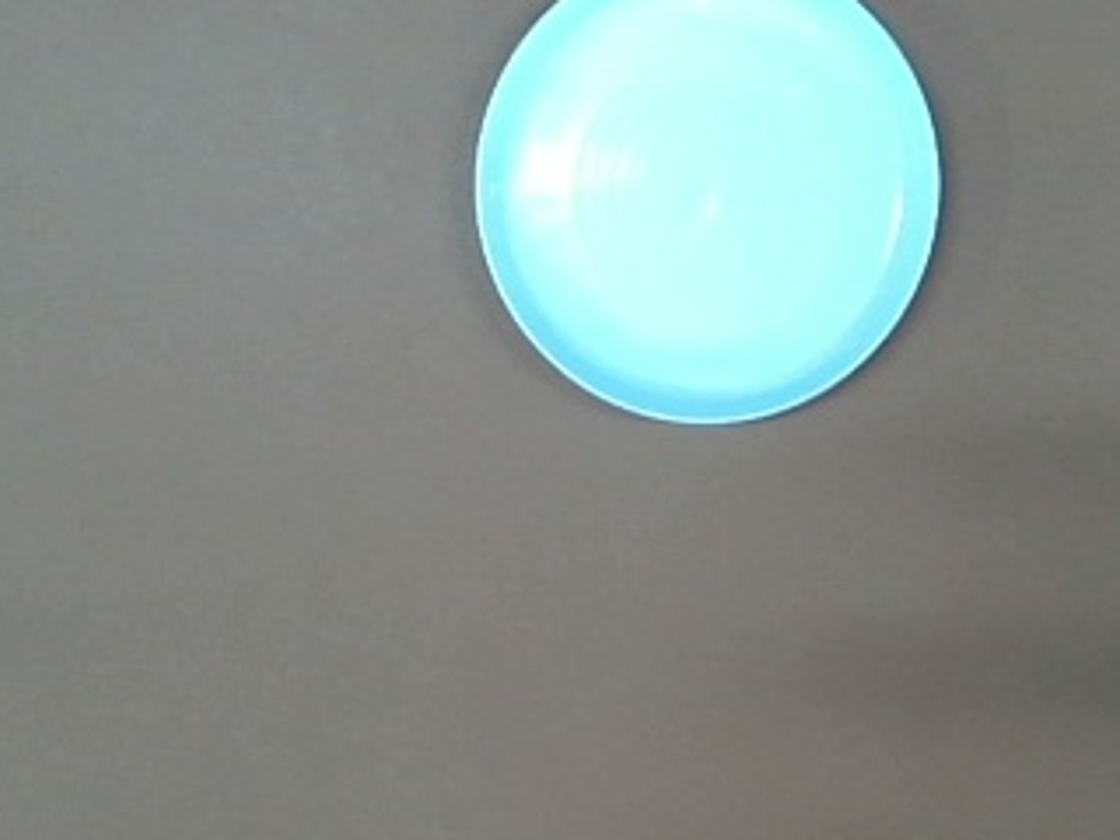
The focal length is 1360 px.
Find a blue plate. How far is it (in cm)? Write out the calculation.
Pixel: (712, 162)
Endpoints: (477, 185), (939, 185)
Size in pixels = 939 − 477 = 462 px
True size ≈ 18.6 cm
Depth = focal length × true size / size in pixels = 1360 × 18.6 / 462 = 54.8 cm
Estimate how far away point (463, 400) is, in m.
0.579
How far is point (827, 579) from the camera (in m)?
0.590
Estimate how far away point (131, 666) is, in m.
0.606
